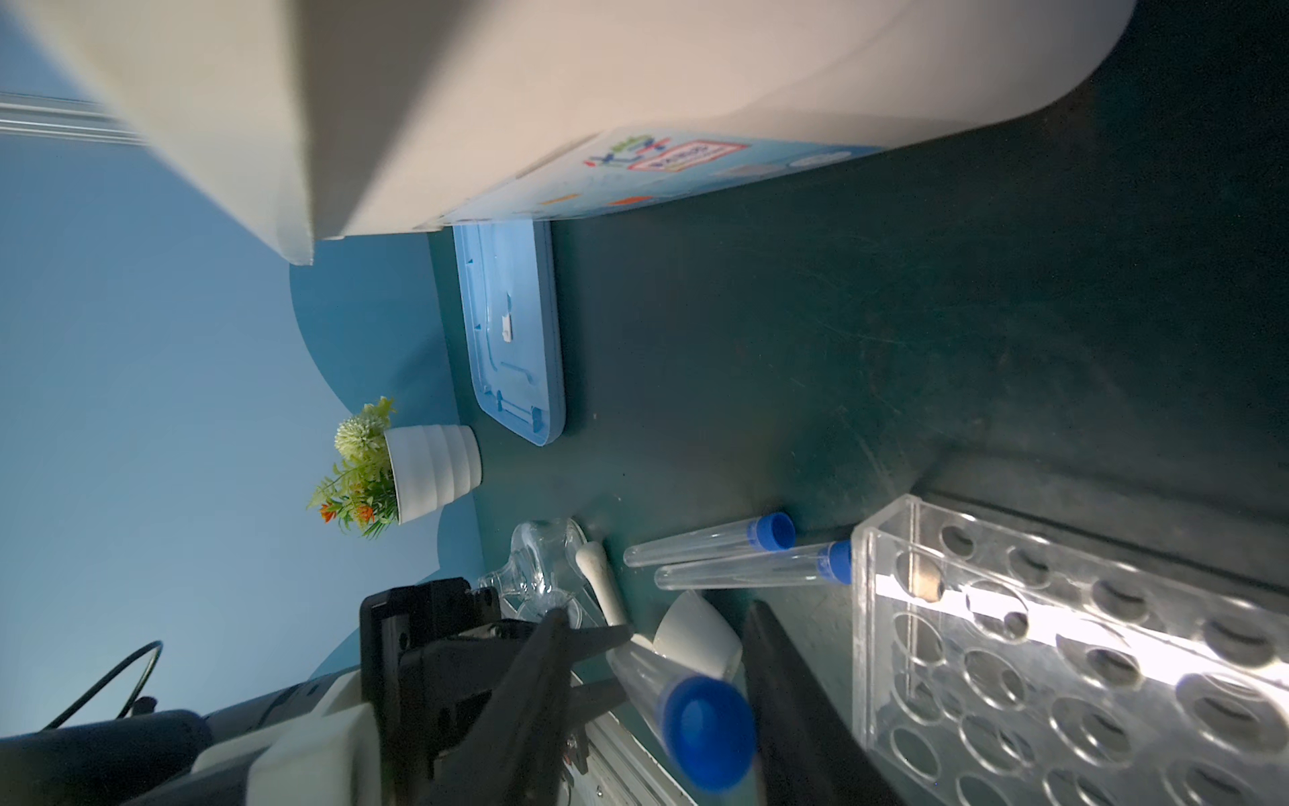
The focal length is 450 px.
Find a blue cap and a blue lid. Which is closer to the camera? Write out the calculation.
Blue cap: pixel (705, 714), depth ~ 8.7 cm
Blue lid: pixel (834, 555), depth ~ 18.3 cm
Depths: 8.7 < 18.3
Answer: blue cap
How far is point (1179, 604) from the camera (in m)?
0.111
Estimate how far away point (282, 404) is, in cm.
68.6
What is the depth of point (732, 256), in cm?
21.9
